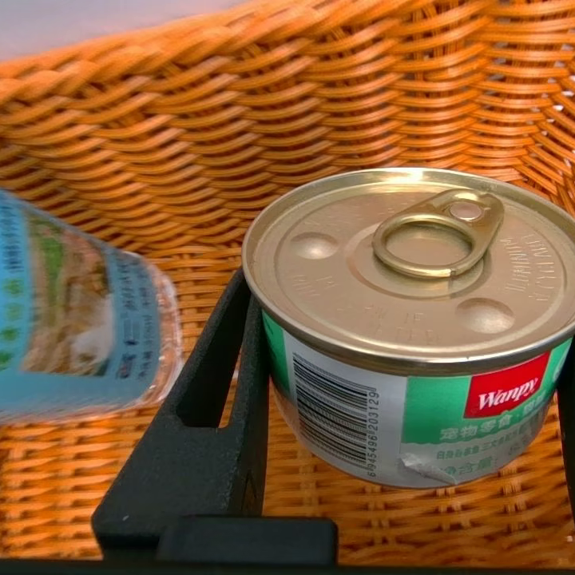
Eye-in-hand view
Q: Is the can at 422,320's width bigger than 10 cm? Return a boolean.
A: false
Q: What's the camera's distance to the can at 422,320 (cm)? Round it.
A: 9
